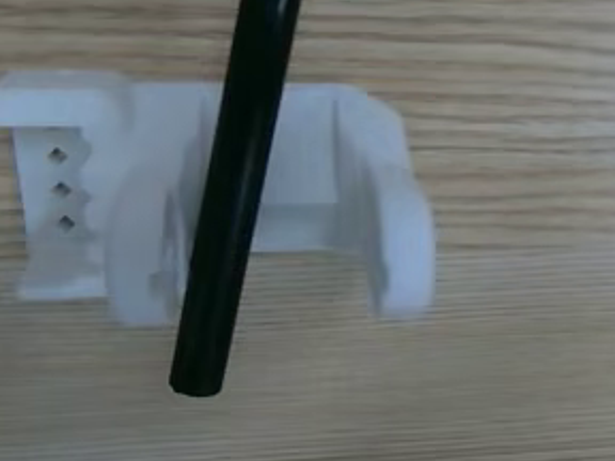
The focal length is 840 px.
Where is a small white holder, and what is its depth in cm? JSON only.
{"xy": [357, 193], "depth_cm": 17.3}
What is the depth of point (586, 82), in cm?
20.3
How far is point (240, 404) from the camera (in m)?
0.228
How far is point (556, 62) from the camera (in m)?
0.200
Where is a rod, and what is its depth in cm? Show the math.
Location: (244, 118)
Endpoints: (234, 35), (291, 46)
Span in pixels = √((291 - 234)² + (46 - 35)²) = 58 px
Actual span ≈ 1.1 cm
Depth = focal length × actual span / span in pixels = 840 × 1.1 / 58 = 15.9 cm
